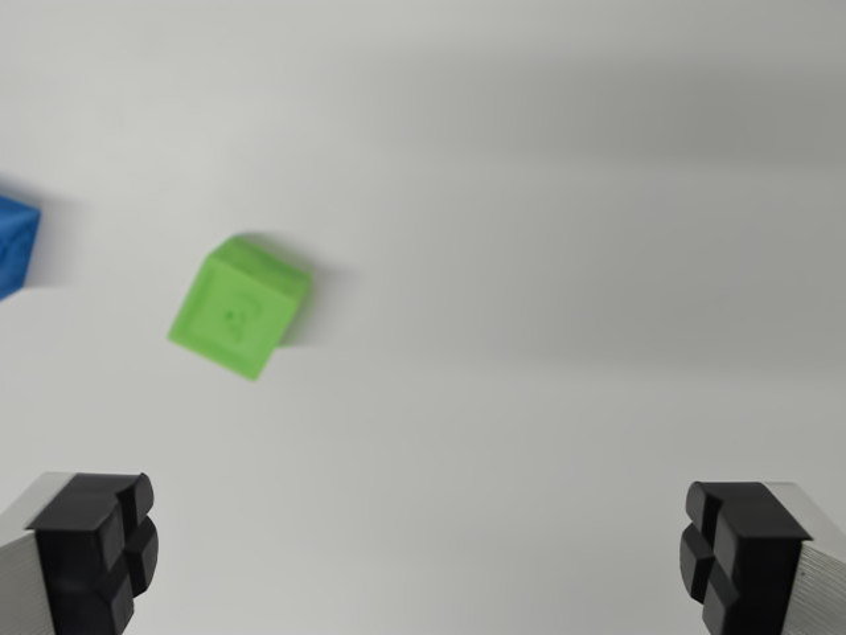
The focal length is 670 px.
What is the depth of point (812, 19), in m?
0.38
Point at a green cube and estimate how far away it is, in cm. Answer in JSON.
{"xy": [245, 298], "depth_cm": 36.7}
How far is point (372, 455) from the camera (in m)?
0.46
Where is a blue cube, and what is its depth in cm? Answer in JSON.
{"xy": [19, 218], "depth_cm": 37.8}
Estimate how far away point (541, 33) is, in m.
0.37
